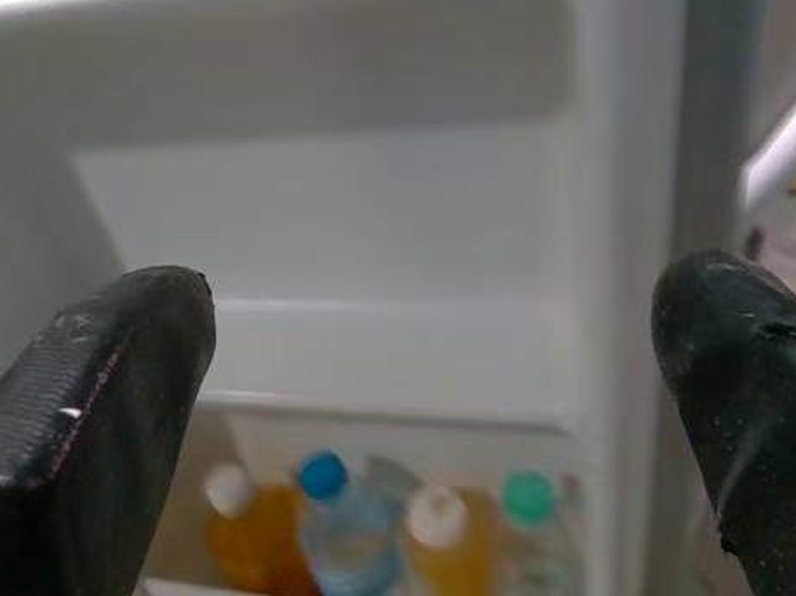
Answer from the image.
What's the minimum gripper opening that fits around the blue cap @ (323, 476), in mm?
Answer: About 33 mm.
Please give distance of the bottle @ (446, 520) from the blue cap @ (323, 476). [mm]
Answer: About 91 mm.
